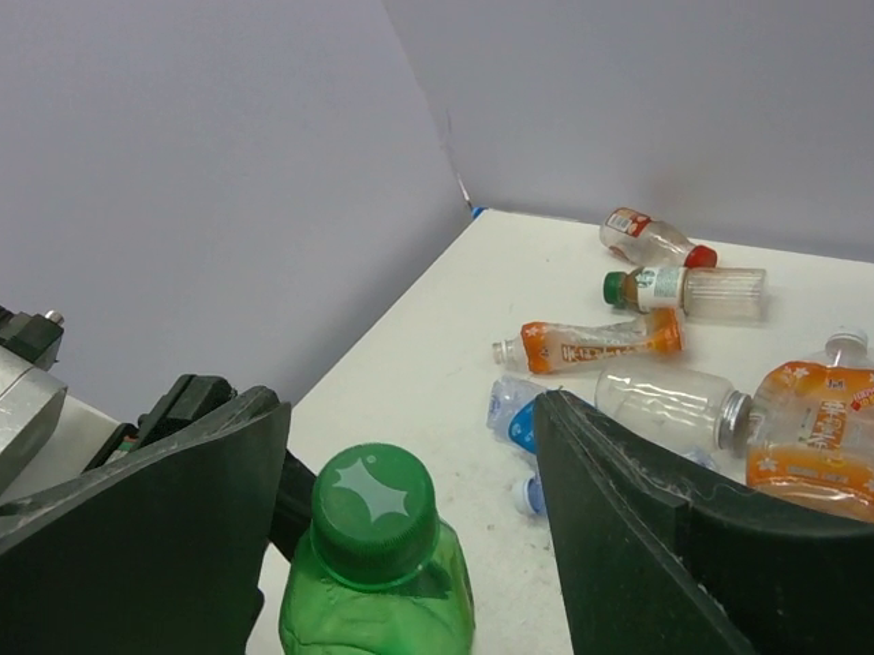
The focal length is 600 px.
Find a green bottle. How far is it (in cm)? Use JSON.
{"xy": [378, 594], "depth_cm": 14.4}
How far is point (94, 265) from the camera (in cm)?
65.3
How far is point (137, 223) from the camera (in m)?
0.675
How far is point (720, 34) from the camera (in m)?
0.577
